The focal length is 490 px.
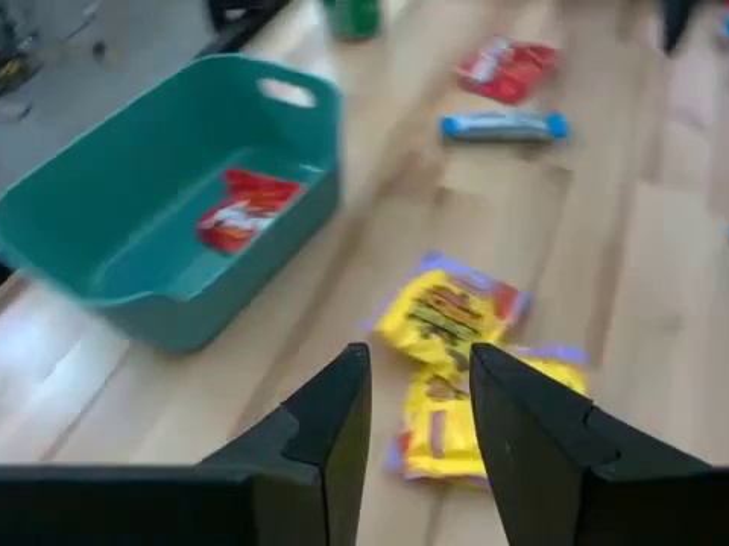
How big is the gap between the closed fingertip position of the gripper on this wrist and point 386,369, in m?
0.176

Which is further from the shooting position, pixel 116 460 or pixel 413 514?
pixel 116 460

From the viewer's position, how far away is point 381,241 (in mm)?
340

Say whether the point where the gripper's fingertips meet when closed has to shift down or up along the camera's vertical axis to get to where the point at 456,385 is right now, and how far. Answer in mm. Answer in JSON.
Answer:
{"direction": "down", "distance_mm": 38}

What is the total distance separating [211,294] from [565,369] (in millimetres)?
194

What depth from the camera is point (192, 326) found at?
0.282m

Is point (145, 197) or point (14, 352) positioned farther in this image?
point (145, 197)

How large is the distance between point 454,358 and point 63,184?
0.895ft

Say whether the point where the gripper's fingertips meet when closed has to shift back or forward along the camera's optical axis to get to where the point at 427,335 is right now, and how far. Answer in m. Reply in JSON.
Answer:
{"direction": "forward", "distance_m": 0.152}

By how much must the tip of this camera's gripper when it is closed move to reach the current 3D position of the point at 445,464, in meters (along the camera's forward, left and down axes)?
(0.120, -0.025, 0.070)

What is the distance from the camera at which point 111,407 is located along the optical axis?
0.293m

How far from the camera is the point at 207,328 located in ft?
0.967

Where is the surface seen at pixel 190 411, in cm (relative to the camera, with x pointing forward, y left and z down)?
(28.4, 10.0, 8.0)

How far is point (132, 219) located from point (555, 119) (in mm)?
326

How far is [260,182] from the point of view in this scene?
356 millimetres

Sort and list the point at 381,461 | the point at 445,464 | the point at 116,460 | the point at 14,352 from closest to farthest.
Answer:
the point at 445,464 → the point at 381,461 → the point at 116,460 → the point at 14,352

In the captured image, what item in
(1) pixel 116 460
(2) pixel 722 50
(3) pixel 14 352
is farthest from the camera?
(2) pixel 722 50

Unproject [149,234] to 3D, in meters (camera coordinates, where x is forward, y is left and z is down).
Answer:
(0.370, 0.160, -0.029)

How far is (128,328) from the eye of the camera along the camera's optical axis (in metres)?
0.260

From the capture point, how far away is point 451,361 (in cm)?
25.4

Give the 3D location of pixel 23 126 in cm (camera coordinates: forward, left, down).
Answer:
(218.3, 149.6, -64.4)

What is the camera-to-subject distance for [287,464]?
0.057 metres

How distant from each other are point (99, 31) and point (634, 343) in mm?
3159

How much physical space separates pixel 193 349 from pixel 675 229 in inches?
12.30

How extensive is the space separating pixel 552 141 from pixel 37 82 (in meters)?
2.792

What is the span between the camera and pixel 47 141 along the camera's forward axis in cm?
208.1
